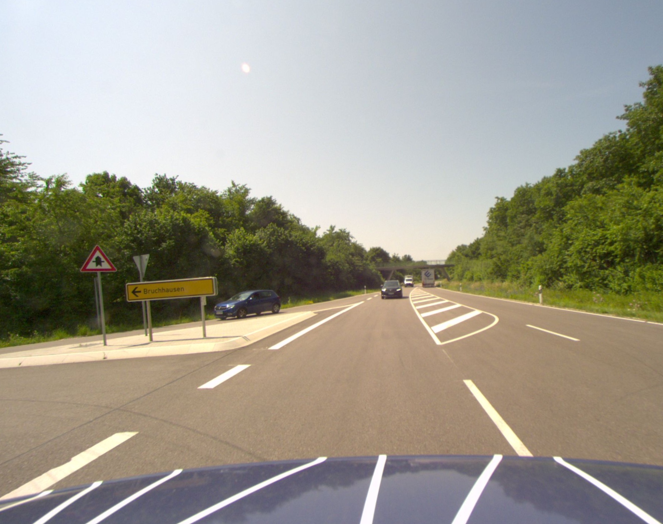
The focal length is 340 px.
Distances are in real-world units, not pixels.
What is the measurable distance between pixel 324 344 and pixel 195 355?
315 cm

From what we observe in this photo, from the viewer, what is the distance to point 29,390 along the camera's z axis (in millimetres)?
7057

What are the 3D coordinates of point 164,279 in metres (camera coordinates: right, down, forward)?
(-10.56, 1.24, 24.23)

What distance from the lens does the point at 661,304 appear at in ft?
39.1

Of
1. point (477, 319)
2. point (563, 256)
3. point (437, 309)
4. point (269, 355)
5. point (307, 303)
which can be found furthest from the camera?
point (307, 303)

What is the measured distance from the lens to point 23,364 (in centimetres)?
946

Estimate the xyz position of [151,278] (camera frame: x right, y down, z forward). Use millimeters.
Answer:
(-10717, 1100, 22959)

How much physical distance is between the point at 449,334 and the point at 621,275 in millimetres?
14643

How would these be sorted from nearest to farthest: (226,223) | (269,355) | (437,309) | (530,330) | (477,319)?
(269,355) → (530,330) → (477,319) → (437,309) → (226,223)

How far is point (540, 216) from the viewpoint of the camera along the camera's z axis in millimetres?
49450

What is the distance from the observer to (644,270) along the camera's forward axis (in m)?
15.0

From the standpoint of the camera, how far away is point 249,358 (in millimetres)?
8152

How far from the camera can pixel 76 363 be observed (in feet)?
30.1

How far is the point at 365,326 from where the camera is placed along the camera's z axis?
12697 millimetres

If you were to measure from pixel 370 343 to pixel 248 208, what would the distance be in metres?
35.9

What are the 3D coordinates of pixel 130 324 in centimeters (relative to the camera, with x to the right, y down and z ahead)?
(-1141, 376, 2184)

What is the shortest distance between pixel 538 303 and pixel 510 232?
3407 cm

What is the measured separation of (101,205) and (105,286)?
180 inches

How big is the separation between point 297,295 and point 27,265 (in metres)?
20.9

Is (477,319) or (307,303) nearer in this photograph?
(477,319)

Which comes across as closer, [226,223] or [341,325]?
[341,325]

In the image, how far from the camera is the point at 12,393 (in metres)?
7.00

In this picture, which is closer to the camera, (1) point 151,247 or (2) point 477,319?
(2) point 477,319
